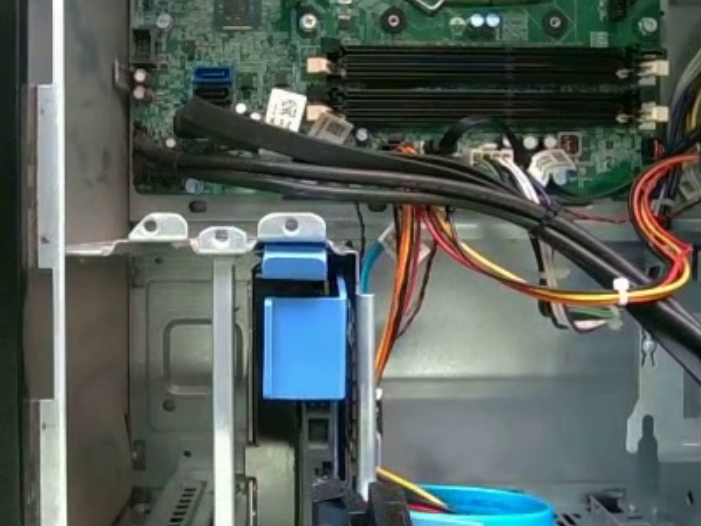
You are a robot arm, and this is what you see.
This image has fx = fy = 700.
(1) How far into the scene is the disk at <304, 344>, counting from the camera?
Solution: 0.179 m
(2) Give an estimate of the distance between the spot at <160, 395> and the disk at <304, 344>.
Solution: 0.175 m
(3) Depth check: which is nearer the camera, the spot at <626, 288> or the spot at <311, 425>?
Solution: the spot at <311, 425>
(4) Please report the distance between the lens and the spot at <276, 379>.
Solution: 0.179 m
(5) The spot at <537, 218> and the spot at <608, 525>: which one is nearer to the camera?
Solution: the spot at <537, 218>
(6) How much distance separates the camera from the spot at <645, 481>?
Solution: 0.346 m
